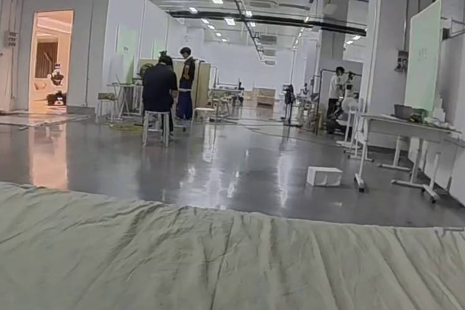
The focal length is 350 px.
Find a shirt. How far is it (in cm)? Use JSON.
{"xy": [160, 82], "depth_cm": 418.2}
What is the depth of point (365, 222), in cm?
244.9
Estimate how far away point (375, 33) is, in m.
5.330
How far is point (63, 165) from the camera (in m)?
3.313
